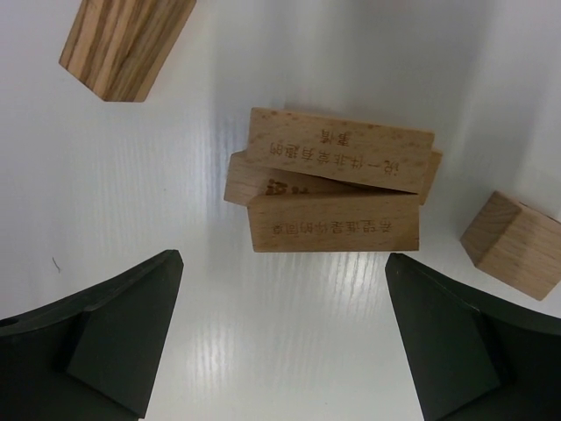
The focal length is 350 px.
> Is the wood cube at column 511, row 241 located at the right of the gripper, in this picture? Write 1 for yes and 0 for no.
1
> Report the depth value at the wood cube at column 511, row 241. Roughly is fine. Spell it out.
thirteen centimetres
